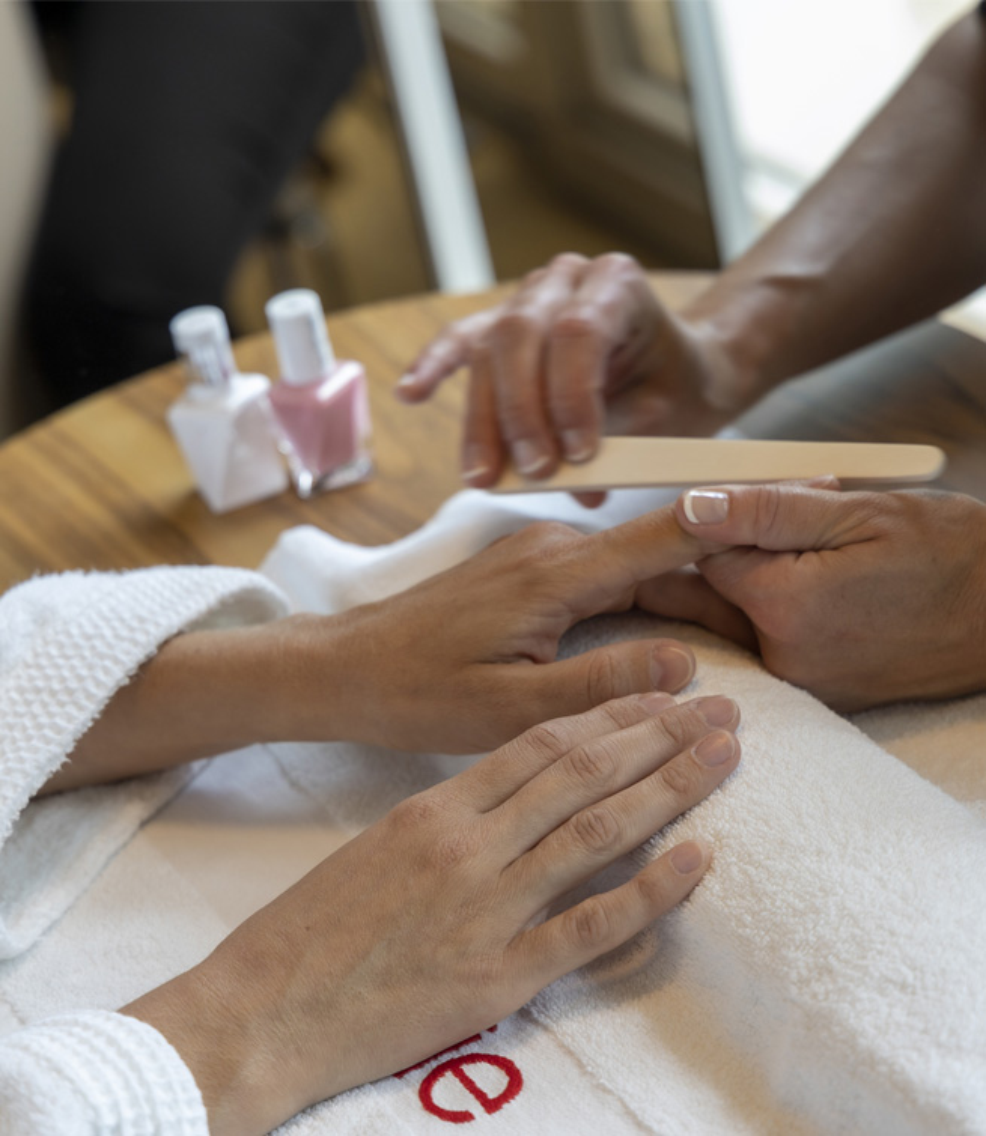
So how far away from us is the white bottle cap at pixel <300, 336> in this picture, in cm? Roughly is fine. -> 70
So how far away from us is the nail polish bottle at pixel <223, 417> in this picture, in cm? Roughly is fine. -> 72
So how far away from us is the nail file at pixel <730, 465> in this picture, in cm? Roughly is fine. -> 60
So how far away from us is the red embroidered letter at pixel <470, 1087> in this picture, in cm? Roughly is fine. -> 52
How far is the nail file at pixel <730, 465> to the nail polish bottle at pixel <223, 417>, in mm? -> 213
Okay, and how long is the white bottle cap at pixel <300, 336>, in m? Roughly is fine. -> 0.03
